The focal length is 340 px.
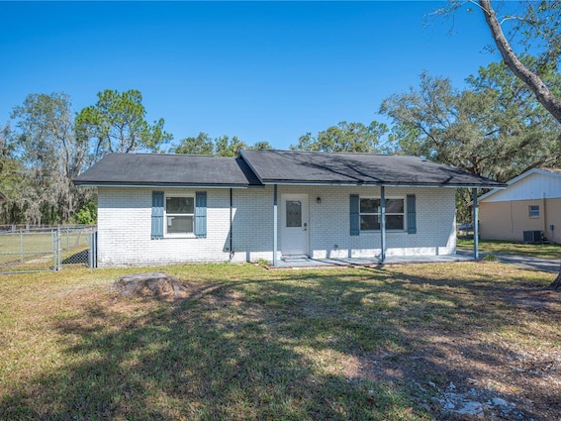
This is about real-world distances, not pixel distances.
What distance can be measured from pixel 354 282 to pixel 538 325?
3.61m

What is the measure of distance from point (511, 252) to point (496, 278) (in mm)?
7264

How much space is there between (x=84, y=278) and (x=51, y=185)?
30.3 metres

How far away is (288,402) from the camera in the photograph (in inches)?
114

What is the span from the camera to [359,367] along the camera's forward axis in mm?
3566

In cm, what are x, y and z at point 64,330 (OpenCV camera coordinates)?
(-302, 168, 481)

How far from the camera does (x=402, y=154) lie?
1245 inches

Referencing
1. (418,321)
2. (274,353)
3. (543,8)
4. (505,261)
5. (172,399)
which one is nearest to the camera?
(172,399)

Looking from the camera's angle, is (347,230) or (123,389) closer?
(123,389)

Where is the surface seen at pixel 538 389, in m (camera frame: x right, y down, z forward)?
(2.39, 1.66, 3.08)

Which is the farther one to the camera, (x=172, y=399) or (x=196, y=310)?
(x=196, y=310)

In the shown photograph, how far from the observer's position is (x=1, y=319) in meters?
5.39

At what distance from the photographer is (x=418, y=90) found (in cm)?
2278

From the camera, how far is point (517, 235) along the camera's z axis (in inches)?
746

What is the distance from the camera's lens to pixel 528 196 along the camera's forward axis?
18170 millimetres

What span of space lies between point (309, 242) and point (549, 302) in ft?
22.5

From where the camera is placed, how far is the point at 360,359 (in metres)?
3.76

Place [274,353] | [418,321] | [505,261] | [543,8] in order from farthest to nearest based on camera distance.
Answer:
[505,261] → [543,8] → [418,321] → [274,353]

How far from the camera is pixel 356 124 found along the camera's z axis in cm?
3797

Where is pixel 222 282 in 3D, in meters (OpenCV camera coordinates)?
(-1.34, 1.67, 7.84)

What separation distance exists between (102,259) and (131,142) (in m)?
29.2

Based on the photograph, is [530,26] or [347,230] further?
[347,230]

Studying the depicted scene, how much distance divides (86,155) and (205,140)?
12.5 metres
